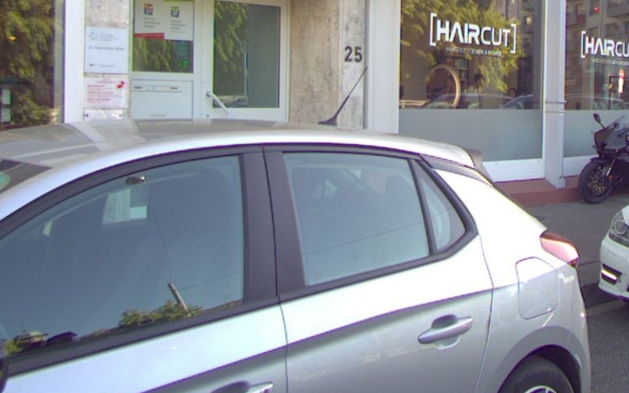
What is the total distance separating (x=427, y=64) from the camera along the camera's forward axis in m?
15.3

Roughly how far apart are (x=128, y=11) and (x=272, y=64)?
1.94 meters

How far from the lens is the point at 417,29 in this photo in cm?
1502

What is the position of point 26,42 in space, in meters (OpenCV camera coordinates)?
(-2.76, -1.44, 7.58)

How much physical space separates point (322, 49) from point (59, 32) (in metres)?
2.65

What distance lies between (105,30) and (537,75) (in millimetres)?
5996

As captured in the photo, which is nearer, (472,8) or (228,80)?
(228,80)

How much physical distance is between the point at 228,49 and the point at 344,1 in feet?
7.37

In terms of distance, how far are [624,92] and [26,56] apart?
9940mm

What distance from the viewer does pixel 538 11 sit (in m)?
9.86

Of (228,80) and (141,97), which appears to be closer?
(141,97)

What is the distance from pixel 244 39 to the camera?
913 cm

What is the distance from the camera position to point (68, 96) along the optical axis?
615 centimetres

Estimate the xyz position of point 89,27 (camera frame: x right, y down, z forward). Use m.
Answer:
(-1.76, -1.29, 6.16)

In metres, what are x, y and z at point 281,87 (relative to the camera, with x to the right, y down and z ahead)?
(-0.34, -1.11, 8.15)

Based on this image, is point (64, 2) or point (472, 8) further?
point (472, 8)

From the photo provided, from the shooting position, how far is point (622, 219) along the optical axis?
18.6 feet

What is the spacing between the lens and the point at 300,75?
8166 mm

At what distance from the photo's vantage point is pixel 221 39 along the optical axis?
9.50m

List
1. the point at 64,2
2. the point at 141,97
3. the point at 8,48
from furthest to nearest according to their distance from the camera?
the point at 8,48
the point at 141,97
the point at 64,2

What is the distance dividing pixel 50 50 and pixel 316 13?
8.64 ft

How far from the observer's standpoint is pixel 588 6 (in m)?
14.4

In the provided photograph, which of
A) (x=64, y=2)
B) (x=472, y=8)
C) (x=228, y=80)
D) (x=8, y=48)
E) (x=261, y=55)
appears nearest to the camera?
(x=64, y=2)
